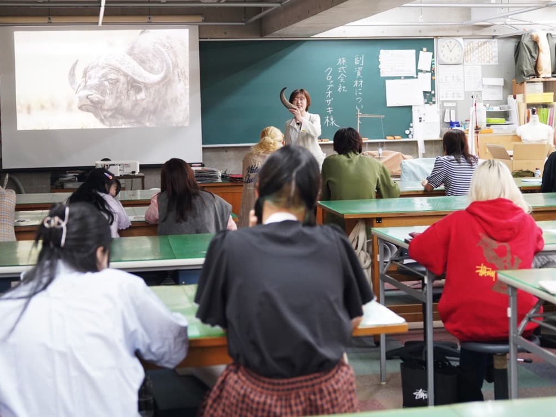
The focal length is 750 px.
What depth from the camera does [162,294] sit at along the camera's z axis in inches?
104

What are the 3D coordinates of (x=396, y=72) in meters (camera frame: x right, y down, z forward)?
(1.54, -1.76, 9.77)

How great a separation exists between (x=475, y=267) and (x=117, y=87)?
7.05 metres

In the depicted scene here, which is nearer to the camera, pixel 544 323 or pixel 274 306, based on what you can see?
pixel 274 306

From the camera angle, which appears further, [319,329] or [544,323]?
[544,323]

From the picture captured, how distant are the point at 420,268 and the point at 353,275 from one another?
2235 mm

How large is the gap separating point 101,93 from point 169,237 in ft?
18.5

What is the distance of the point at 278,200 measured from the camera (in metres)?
1.89

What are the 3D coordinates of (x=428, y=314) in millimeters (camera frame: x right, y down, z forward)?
(685, 484, 3418)

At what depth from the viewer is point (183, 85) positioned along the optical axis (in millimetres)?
9307

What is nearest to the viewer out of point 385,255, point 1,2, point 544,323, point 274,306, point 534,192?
point 274,306

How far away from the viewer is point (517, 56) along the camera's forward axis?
32.9 feet

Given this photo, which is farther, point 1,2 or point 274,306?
point 1,2

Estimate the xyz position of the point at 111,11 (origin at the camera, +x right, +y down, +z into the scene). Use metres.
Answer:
(-2.01, -2.38, 9.14)

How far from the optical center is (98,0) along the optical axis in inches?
347

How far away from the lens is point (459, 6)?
29.7ft

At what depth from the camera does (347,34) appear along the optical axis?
9.61 metres

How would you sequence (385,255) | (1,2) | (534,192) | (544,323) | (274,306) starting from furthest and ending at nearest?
(1,2)
(534,192)
(385,255)
(544,323)
(274,306)

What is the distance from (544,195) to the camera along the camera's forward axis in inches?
210

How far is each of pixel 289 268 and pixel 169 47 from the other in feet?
25.8

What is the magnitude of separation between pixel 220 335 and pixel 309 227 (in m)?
0.47

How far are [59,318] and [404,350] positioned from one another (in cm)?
255

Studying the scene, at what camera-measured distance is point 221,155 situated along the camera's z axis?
9.61 meters
